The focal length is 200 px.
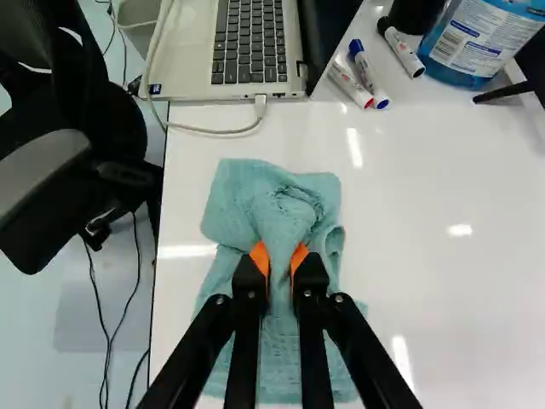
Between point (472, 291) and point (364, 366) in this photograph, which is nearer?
point (364, 366)

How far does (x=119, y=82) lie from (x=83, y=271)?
1213 mm

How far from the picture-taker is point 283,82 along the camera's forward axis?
270mm

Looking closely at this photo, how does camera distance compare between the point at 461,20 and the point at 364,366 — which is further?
the point at 461,20

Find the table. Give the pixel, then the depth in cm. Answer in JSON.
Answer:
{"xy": [425, 290], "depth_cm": 20.3}

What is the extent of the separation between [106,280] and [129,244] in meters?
0.18

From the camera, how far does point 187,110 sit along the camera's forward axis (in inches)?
10.59

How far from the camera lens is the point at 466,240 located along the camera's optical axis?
22.0 centimetres

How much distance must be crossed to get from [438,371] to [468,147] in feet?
0.85

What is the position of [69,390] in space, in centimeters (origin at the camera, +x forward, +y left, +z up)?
(81.0, 89.8, -75.5)

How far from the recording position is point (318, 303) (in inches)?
4.78

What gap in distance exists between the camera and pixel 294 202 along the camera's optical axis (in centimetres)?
16.8

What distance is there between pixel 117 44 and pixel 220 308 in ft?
7.16

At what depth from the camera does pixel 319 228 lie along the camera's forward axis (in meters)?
0.19

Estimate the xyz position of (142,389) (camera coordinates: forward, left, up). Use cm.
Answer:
(81.4, 56.7, -72.8)

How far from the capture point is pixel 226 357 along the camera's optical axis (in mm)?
155

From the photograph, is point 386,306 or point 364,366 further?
point 386,306

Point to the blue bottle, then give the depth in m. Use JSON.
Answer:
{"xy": [458, 76], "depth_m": 0.272}

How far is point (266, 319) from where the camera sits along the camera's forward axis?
136 mm
